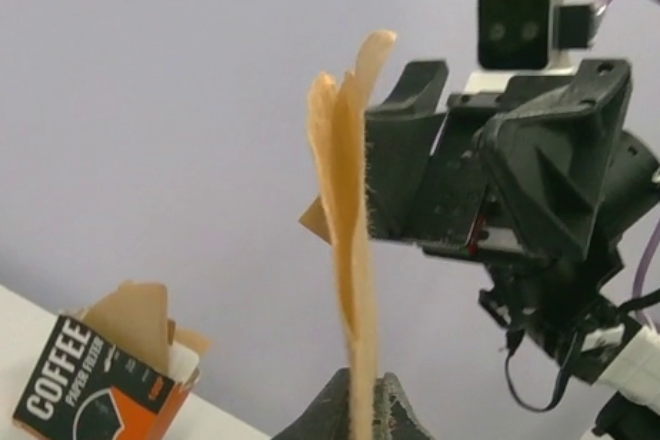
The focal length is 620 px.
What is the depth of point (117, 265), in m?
0.844
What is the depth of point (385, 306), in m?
0.833
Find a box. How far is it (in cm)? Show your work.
Pixel: (99, 405)
Opposite edges: (42, 353), (172, 418)
Apparent size = √((172 - 42)² + (418 - 353)²) = 145 px
Physical size ≈ 14.3 cm
Depth = focal length · physical size / apparent size = 620 · 14.3 / 145 = 61.1 cm
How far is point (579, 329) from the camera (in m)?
0.392
